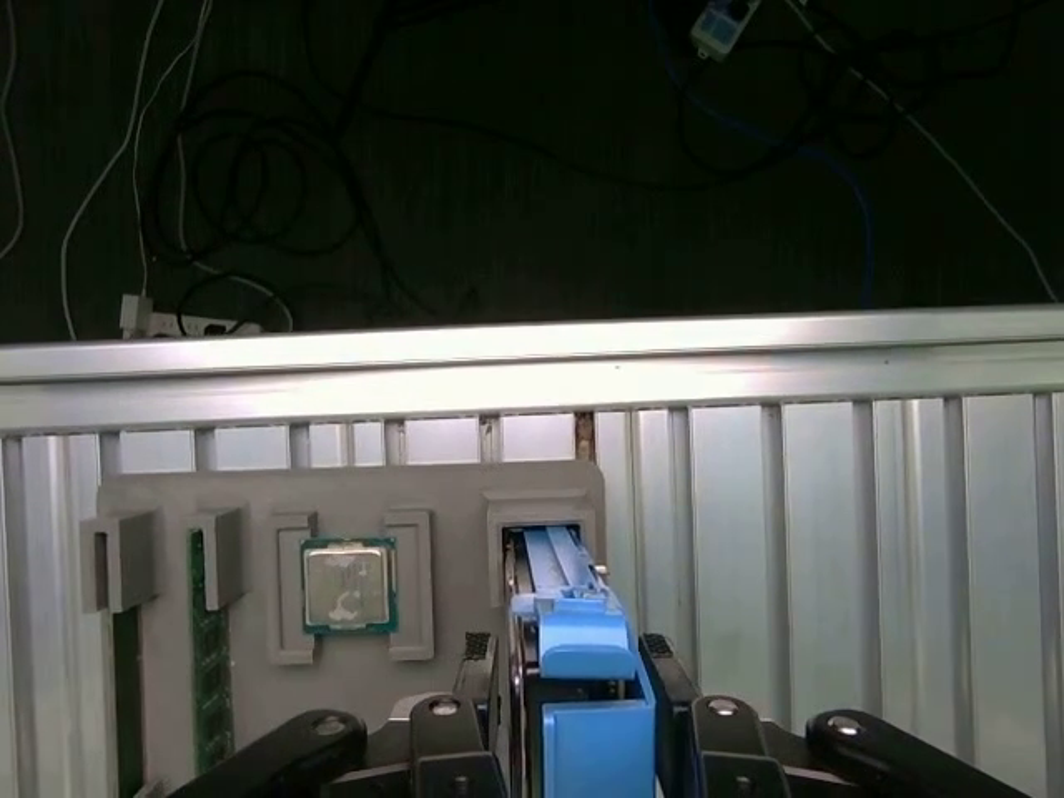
Edge to edge, the processor chip near 349,586 spans 35mm.
The processor chip near 349,586 sits 257mm from the camera.
